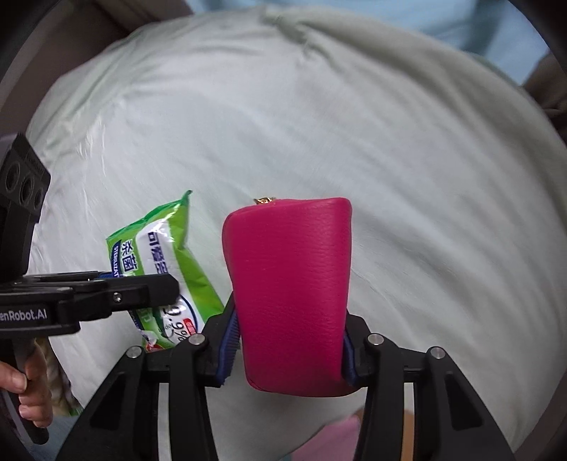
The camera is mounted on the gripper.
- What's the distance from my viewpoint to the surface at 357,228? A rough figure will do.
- 169 mm
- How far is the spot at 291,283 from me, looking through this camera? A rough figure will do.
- 78 mm
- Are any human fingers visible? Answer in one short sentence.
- Yes, some fingers are visible at the left edge.
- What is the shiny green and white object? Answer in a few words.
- A snack packet
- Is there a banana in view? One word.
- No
